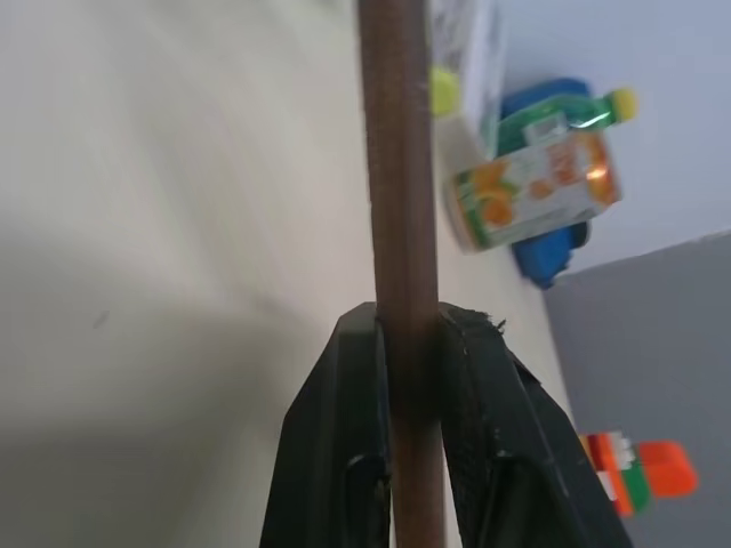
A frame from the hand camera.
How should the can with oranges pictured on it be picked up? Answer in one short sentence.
Grip it gently around the middle so it isn't dented.
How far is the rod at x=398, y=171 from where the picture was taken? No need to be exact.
About 8 centimeters.
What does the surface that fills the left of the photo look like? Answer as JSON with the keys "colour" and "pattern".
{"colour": "off-white", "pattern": "plain"}
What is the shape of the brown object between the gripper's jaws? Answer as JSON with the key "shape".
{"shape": "long, straight and narrow"}
